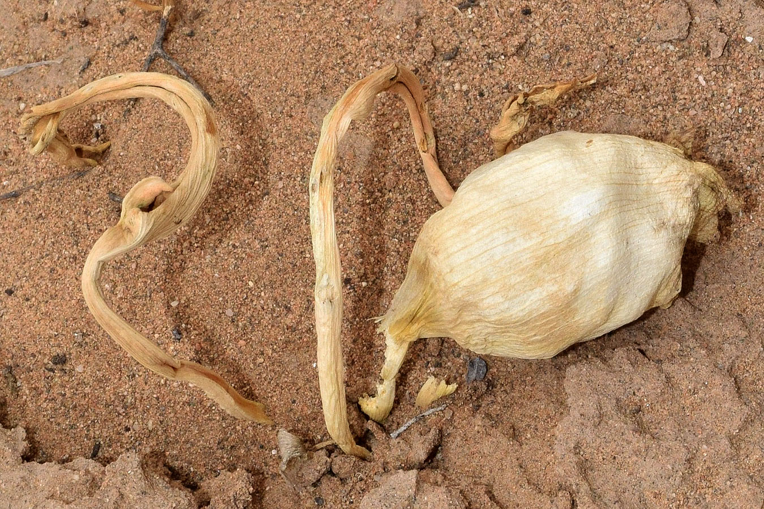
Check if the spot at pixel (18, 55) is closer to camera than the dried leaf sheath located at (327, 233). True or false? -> false
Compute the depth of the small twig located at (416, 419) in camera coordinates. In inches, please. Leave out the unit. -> 9.8
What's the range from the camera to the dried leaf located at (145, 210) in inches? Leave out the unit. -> 9.2
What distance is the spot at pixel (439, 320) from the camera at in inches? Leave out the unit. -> 9.2
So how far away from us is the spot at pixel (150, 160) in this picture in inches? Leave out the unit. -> 10.5
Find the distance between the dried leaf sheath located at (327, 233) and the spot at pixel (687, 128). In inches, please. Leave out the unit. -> 3.4
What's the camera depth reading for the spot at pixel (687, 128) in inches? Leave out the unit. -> 9.8
